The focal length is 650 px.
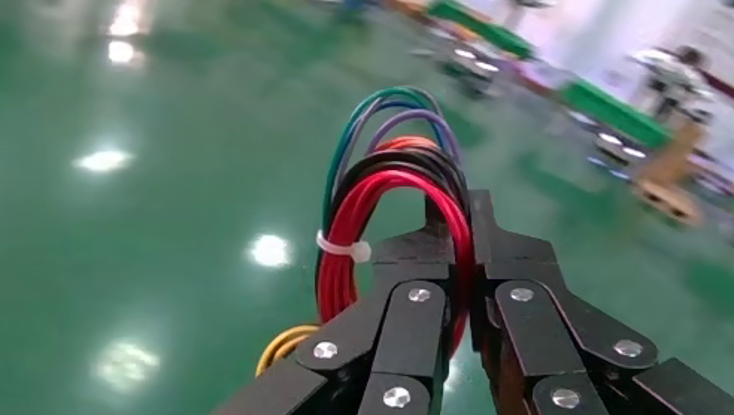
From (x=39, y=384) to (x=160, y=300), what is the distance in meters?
0.464

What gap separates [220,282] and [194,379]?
0.452 metres

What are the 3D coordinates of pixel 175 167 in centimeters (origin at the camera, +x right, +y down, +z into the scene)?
(-78.6, -16.5, 275.2)

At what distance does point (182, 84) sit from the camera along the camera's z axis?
3.455 m

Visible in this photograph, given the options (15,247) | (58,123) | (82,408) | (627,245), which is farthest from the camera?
(627,245)

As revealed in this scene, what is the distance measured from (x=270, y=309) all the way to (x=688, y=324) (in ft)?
6.342

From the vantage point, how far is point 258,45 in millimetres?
4357

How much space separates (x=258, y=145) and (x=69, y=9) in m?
1.444

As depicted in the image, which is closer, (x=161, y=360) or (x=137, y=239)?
(x=161, y=360)

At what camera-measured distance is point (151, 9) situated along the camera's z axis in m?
4.155

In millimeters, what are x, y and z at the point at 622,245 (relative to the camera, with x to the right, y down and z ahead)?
(1383, 205, 3421)

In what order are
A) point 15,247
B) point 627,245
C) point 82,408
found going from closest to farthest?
point 82,408 < point 15,247 < point 627,245

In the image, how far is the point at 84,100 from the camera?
2.915 metres

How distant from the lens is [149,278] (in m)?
2.149

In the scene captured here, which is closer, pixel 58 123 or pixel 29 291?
pixel 29 291

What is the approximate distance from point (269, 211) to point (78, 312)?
97.4 cm

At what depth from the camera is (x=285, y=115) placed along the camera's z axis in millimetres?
3619

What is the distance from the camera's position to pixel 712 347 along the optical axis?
2.816m

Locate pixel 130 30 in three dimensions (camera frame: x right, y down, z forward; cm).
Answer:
(-132.7, -100.0, 375.8)

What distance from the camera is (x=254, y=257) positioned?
2.453 m

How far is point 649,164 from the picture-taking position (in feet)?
14.454

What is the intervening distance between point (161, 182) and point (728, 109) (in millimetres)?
4929
